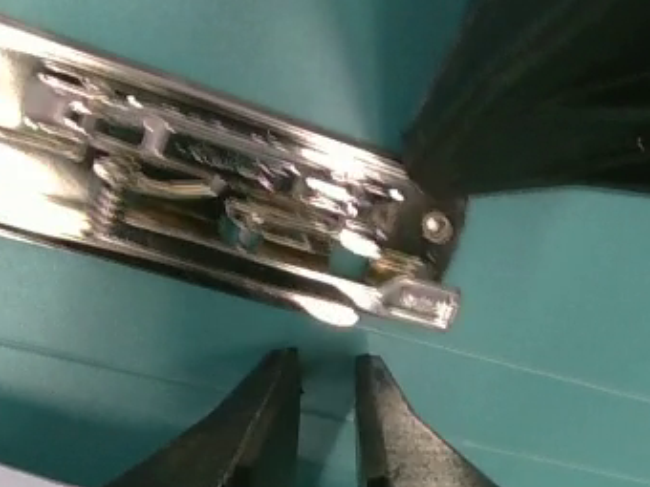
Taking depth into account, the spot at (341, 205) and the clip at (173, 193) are 31 millimeters apart.
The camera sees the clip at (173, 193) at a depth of 135 millimeters.
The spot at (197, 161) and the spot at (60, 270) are 32 millimeters apart.
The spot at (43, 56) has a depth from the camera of 126 millimeters.
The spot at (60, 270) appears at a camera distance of 138 millimeters.
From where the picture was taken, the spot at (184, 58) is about 131 millimeters away.
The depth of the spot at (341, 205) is 140 millimeters.
